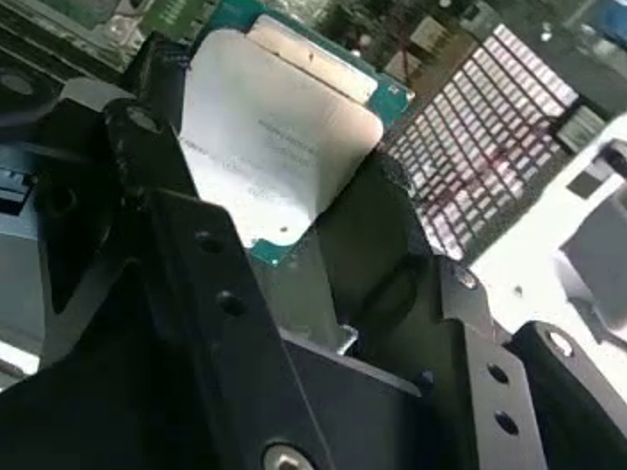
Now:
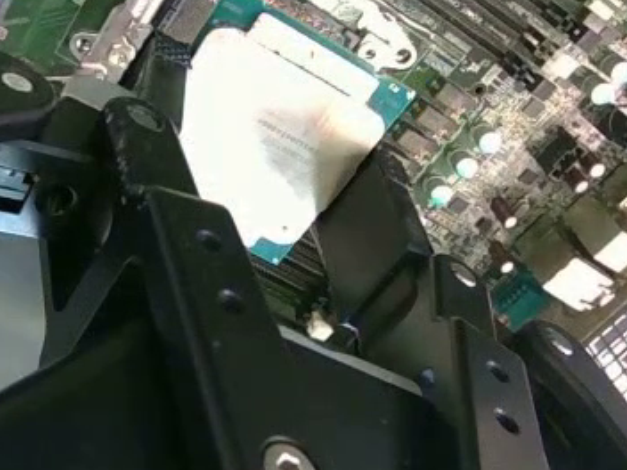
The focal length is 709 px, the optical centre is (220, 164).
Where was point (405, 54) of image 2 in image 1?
out of view
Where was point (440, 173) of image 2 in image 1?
hidden
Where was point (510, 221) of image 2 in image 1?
hidden
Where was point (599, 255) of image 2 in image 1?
hidden
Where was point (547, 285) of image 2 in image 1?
hidden
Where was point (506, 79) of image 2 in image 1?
out of view
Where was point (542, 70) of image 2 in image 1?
out of view
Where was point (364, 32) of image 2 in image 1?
out of view
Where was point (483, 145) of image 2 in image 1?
hidden
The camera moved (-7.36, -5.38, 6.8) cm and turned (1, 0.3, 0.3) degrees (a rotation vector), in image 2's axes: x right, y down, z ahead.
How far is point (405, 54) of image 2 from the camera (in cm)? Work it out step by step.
Same point in image 1: out of view, so can't triangulate
Estimated depth ≈ 24.6 cm
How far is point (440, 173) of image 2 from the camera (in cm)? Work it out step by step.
Same point in image 1: hidden, so can't triangulate
Estimated depth ≈ 26.9 cm
